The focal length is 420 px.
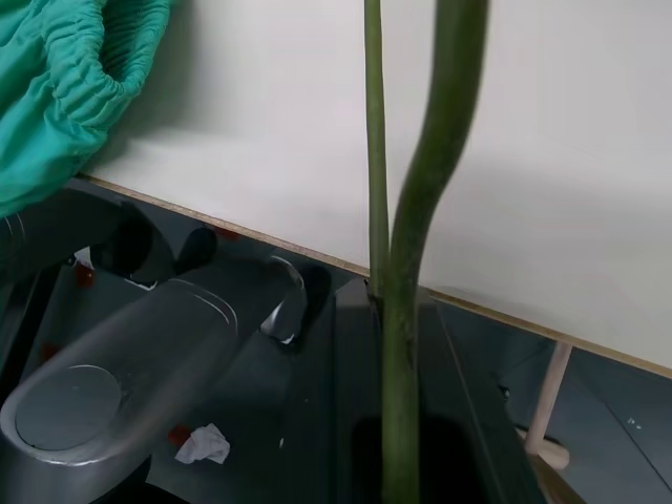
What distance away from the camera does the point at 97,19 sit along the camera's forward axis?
0.379 ft

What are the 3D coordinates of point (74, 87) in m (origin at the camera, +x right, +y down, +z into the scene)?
(-0.074, -0.048, 0.118)

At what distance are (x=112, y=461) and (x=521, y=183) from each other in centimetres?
26.5

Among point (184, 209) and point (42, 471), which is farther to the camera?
point (42, 471)

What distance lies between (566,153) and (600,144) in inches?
0.42

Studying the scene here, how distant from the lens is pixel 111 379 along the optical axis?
0.265 metres

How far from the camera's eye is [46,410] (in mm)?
244

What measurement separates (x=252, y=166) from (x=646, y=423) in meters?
0.818

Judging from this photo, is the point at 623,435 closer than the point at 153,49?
No

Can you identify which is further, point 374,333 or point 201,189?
point 201,189

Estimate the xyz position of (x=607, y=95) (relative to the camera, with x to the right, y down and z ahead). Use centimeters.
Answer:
(8.8, -5.0, 13.0)

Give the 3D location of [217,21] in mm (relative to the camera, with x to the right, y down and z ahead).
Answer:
(-39, -80, 143)

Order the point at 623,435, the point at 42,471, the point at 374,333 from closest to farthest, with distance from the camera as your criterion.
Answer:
the point at 374,333
the point at 42,471
the point at 623,435

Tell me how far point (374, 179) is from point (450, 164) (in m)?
0.044

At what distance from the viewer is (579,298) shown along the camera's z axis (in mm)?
127

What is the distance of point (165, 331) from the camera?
30.8 cm

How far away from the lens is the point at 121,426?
0.251 m

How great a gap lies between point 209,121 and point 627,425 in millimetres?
825

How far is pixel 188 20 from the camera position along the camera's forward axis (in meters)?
0.144

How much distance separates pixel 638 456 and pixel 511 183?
0.791m

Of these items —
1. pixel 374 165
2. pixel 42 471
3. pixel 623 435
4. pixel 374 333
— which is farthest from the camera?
pixel 623 435

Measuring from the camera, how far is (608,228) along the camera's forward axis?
0.127 metres

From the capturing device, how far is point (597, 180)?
12.8cm
